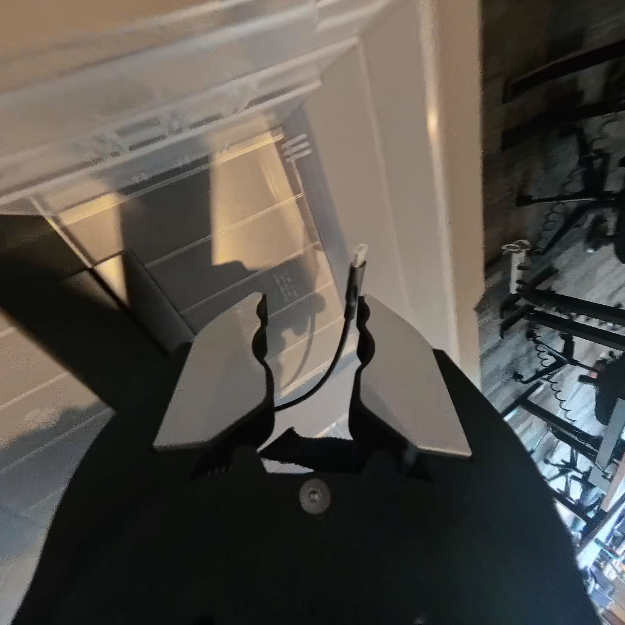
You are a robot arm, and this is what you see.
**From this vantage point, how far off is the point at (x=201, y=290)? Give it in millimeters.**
172 millimeters

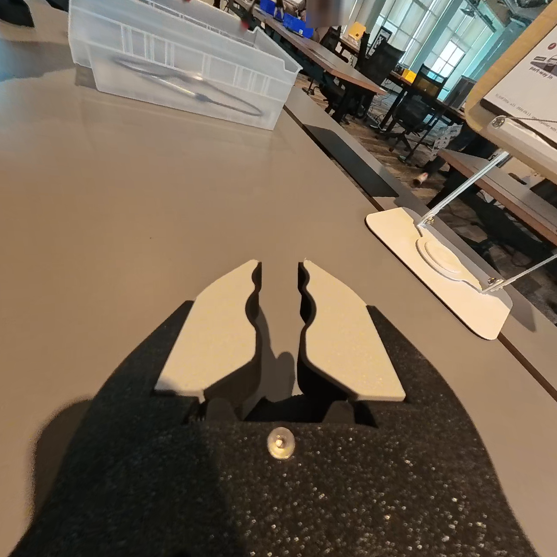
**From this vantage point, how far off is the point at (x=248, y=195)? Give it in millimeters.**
291 millimeters

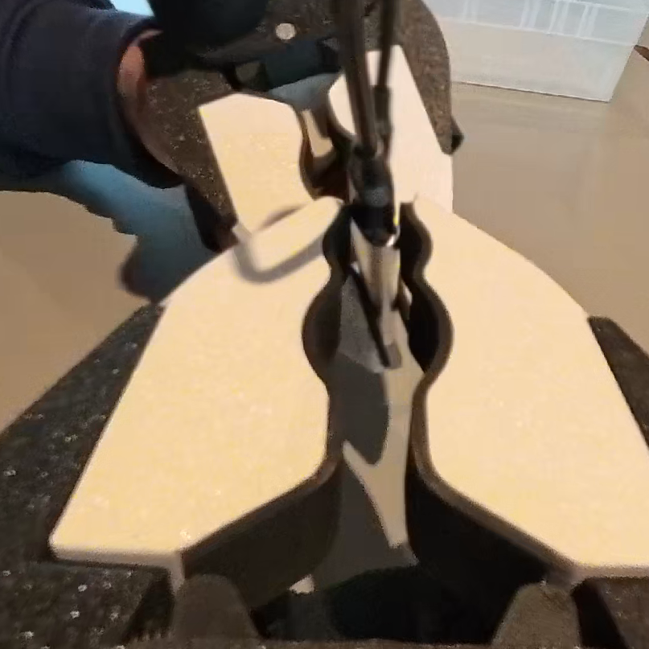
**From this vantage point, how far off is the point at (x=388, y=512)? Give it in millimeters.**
214 millimeters

